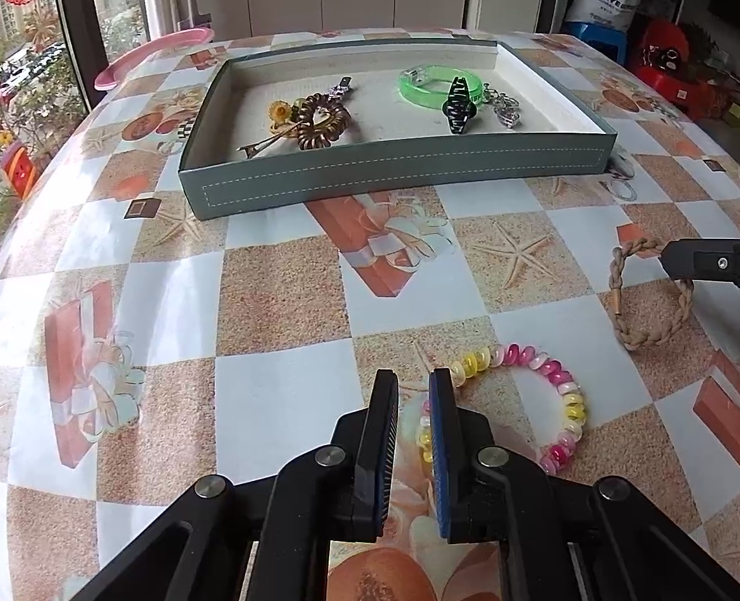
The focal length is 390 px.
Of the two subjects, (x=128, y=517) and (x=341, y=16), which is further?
(x=341, y=16)

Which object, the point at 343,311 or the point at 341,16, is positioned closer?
the point at 343,311

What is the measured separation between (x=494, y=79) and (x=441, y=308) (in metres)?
0.298

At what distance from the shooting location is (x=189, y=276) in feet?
0.636

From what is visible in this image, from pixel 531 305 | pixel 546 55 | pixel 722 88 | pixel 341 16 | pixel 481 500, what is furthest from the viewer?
pixel 722 88

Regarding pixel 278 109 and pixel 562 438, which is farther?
pixel 278 109

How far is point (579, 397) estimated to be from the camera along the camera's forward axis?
145 mm

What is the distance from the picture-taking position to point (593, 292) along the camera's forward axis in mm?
181

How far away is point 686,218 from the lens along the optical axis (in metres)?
0.217

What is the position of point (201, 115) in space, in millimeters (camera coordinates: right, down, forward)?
(-126, -130, 242)

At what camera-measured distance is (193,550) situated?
0.169 feet

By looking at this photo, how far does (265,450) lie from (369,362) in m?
0.057

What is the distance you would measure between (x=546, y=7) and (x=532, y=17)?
3.07 inches

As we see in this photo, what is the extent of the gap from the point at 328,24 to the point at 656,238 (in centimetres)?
153.4

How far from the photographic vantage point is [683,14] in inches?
50.85

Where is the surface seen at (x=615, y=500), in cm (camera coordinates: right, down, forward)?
(4.6, 4.0, 5.8)

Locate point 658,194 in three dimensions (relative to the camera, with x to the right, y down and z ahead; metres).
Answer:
(0.221, -0.080, 0.233)

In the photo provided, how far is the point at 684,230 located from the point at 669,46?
2027mm

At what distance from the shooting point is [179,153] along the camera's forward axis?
265 millimetres

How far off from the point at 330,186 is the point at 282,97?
0.164 meters

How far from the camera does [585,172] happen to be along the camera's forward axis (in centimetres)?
24.1

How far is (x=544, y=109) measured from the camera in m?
0.295

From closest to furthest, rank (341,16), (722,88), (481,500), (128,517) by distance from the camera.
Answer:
(481,500)
(128,517)
(341,16)
(722,88)
